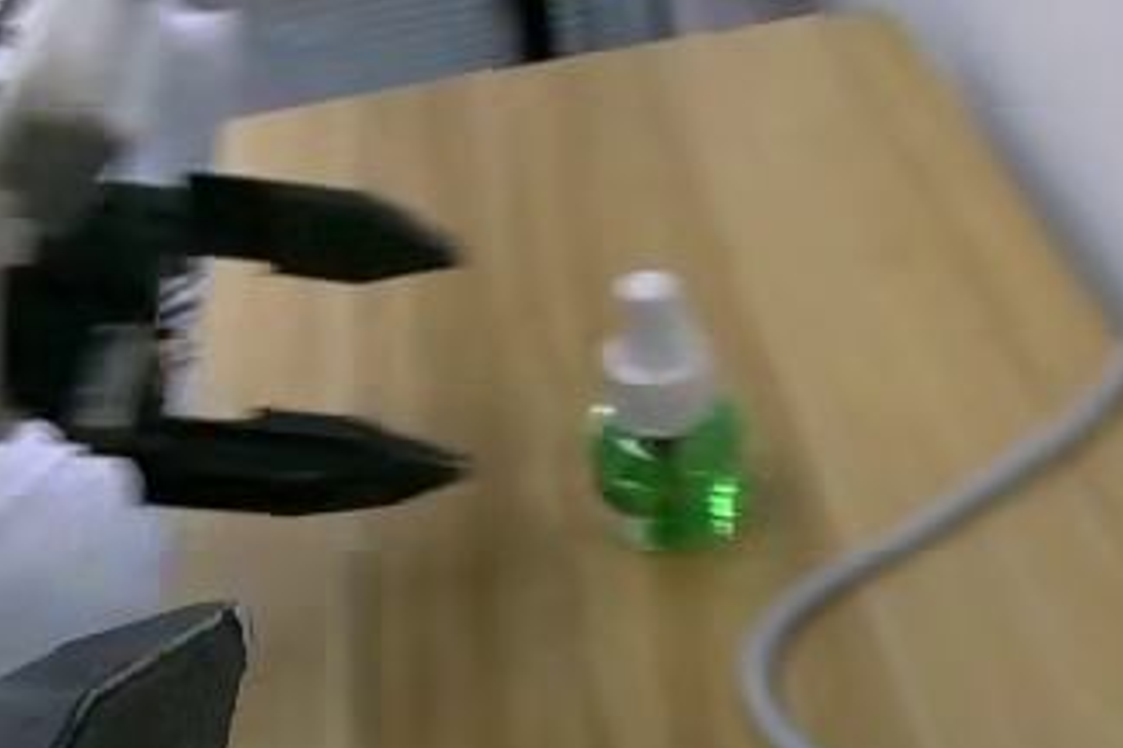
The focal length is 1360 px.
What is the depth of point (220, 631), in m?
0.10
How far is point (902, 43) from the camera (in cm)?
53.2
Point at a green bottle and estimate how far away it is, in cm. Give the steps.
Position in the image: (667, 427)
Endpoints: (667, 275), (667, 552)
Apparent size = 552 − 275 = 277 px
Physical size ≈ 7.3 cm
Depth = focal length × physical size ÷ apparent size = 1360 × 7.3 ÷ 277 = 35.8 cm
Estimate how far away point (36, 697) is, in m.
0.08
